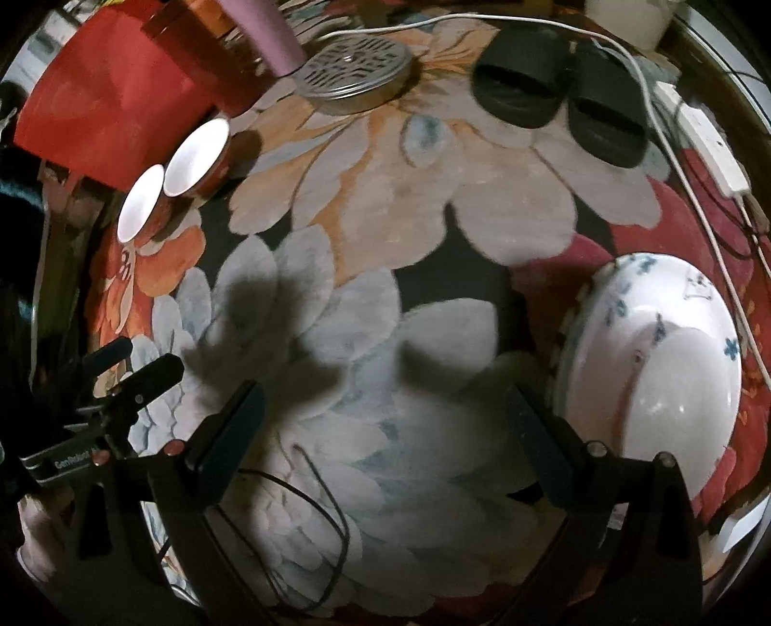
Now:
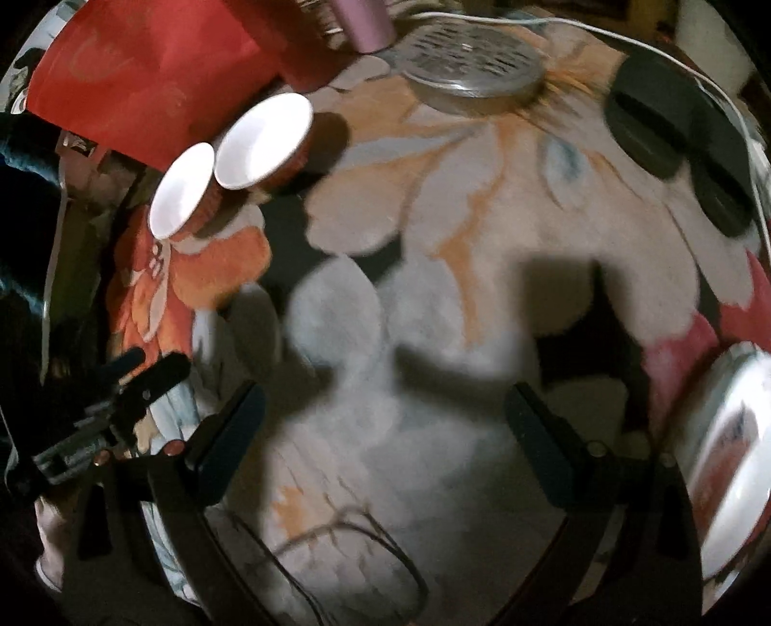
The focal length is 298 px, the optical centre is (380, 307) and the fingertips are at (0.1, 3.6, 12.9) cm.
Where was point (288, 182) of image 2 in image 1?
[218, 188]
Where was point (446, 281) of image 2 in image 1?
[322, 240]
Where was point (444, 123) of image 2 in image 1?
[329, 124]
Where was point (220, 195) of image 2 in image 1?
[170, 205]
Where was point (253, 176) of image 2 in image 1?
[190, 186]
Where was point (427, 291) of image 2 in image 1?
[308, 250]
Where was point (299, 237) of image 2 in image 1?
[224, 227]
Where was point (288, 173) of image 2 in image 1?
[215, 180]
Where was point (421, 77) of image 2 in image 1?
[307, 91]
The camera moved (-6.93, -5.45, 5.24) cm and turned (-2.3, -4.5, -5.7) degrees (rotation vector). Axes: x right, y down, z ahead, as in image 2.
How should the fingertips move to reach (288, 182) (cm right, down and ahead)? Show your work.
In image 1: (218, 188)
Lens distortion: too large to triangulate
Depth ≈ 25.5 cm
Right of the camera ≈ -8.7 cm
Down from the camera ≈ -11.9 cm
From the fingertips = (right, down, depth) − fingertips = (-8.7, -11.9, 25.5) − (0.1, 3.6, 12.9) = (-8.8, -15.5, 12.6) cm
Would the fingertips close on that exact spot? no
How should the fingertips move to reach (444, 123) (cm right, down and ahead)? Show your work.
In image 1: (329, 124)
Lens distortion: too large to triangulate
Depth ≈ 21.9 cm
Right of the camera ≈ 5.5 cm
Down from the camera ≈ -16.1 cm
From the fingertips = (right, down, depth) − fingertips = (5.5, -16.1, 21.9) − (0.1, 3.6, 12.9) = (5.4, -19.7, 9.0) cm
Would the fingertips close on that exact spot? no
